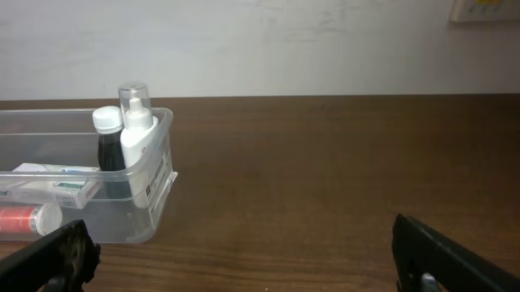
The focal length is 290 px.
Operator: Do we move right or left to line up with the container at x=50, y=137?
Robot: left
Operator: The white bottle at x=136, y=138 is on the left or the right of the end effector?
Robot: left
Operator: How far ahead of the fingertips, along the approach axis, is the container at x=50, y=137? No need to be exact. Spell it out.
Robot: twenty-eight centimetres
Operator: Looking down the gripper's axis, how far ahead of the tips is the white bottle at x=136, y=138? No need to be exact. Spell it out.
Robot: twenty-one centimetres
